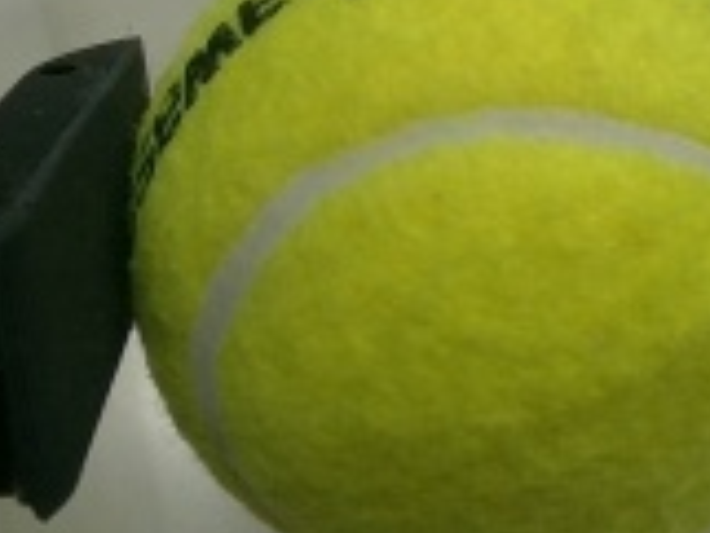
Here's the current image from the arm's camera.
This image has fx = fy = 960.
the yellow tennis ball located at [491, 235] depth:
7.4 cm.
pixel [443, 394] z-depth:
7.6 cm.
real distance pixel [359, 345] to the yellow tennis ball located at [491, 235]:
1.4 cm.
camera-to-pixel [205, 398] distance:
8.8 cm.
